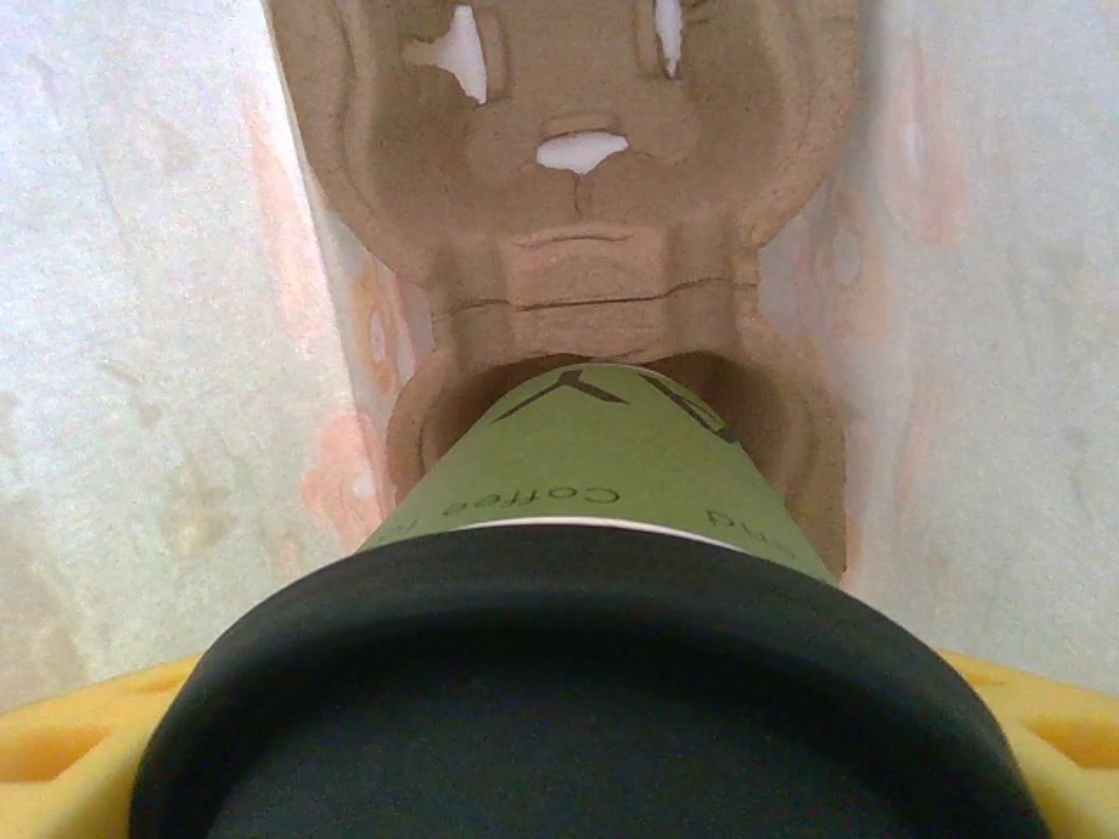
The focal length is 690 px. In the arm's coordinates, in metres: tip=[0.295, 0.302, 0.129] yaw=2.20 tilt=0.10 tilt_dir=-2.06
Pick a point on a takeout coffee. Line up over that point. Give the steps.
Takeout coffee: at (604, 464)
Going straight down, the gripper lands at: (576, 405)
Offset right in the image ≈ 0.005 m
Offset up in the image ≈ 0.029 m, after correcting for the viewing angle (in raw pixels, the point is below the landing spot)
Image right, in the arm's axes = (cos(yaw), sin(yaw)) = (cos(2.20), sin(2.20)) = (-0.589, 0.808)
Image up, in the arm's axes = (-sin(yaw), cos(yaw)) = (-0.808, -0.589)
Move = offset right × image right + offset up × image up = 0.005 × (-0.589, 0.808) + 0.029 × (-0.808, -0.589) = (-0.026, -0.013) m
New position = tip + move = (0.295, 0.302) + (-0.026, -0.013) = (0.269, 0.289) m
Distance to move = √((-0.026)² + (-0.013)²) = 0.029 m
Lined up before the move (within 0.02 m)? 0.029 ≥ 0.02, so no
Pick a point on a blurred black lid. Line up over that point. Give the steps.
Blurred black lid: at (577, 700)
Going straight down, the gripper lands at: (576, 405)
Offset right in the image ≈ 0.003 m
Offset up in the image ≈ 0.026 m, after correcting for the viewing angle (in raw pixels, the point is below the landing spot)
Image right, in the arm's axes = (cos(yaw), sin(yaw)) = (cos(2.20), sin(2.20)) = (-0.589, 0.808)
Image up, in the arm's axes = (-sin(yaw), cos(yaw)) = (-0.808, -0.589)
Move = offset right × image right + offset up × image up = 0.003 × (-0.589, 0.808) + 0.026 × (-0.808, -0.589) = (-0.023, -0.013) m
New position = tip + move = (0.295, 0.302) + (-0.023, -0.013) = (0.272, 0.289) m
Distance to move = √((-0.023)² + (-0.013)²) = 0.026 m
Lined up before the move (within 0.02 m)? 0.026 ≥ 0.02, so no
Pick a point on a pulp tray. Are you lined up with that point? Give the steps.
Pulp tray: at (577, 191)
Going straight down, the gripper lands at: (576, 405)
Offset right in the image ≈ 0.001 m
Offset up in the image ≈ 0.059 m
Image right, in the arm's axes = (cos(yaw), sin(yaw)) = (cos(2.20), sin(2.20)) = (-0.589, 0.808)
Image up, in the arm's axes = (-sin(yaw), cos(yaw)) = (-0.808, -0.589)
Move = offset right × image right + offset up × image up = 0.001 × (-0.589, 0.808) + 0.059 × (-0.808, -0.589) = (-0.048, -0.034) m
New position = tip + move = (0.295, 0.302) + (-0.048, -0.034) = (0.247, 0.268) m
Distance to move = √((-0.048)² + (-0.034)²) = 0.059 m
Lined up (within 0.02 m)? 0.059 ≥ 0.02, so no
